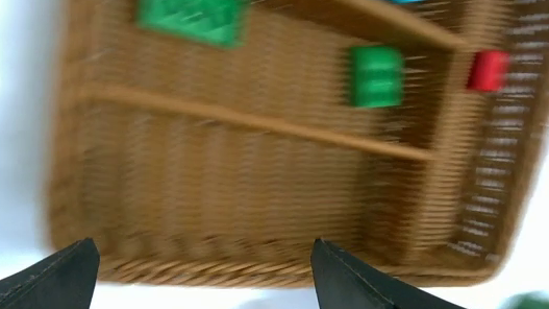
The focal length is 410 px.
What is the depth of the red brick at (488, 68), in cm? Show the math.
Actual size ≈ 3.3 cm
Edges: (482, 92), (493, 50)
Apparent size = √((493 − 482)² + (92 − 50)²) = 43 px
Depth = focal length × actual size / apparent size = 410 × 3.3 / 43 = 31.5 cm
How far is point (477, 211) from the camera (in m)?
0.386
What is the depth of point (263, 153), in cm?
31.0
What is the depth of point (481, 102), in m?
0.383
